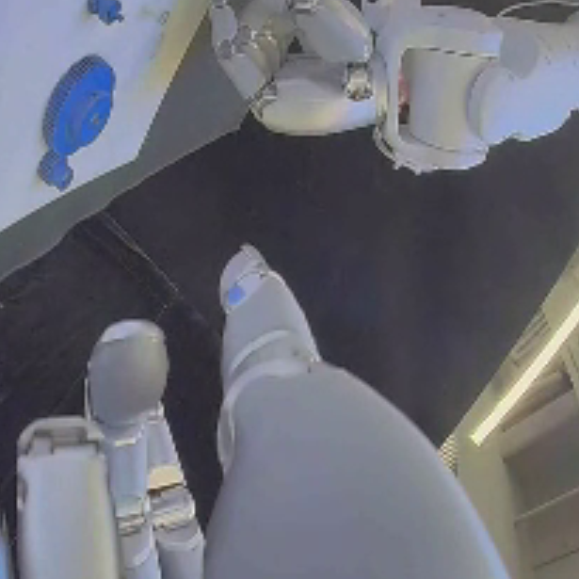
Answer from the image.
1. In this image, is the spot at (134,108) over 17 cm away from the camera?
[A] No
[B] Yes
[B]
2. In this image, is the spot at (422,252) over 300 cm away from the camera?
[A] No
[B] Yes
[A]
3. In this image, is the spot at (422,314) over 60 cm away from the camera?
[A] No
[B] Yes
[B]
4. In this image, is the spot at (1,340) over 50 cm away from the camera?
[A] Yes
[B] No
[A]
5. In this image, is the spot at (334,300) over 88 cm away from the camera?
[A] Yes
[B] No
[A]
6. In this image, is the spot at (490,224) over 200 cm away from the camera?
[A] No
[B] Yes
[A]
